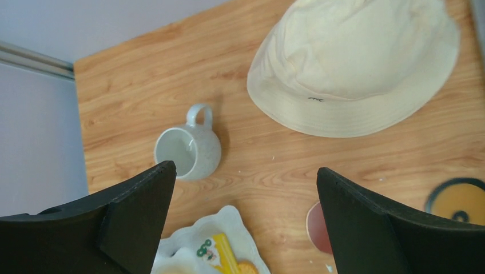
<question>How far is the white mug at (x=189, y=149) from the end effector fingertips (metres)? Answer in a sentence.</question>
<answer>The fingertips are 0.260 metres from the white mug at (x=189, y=149).</answer>
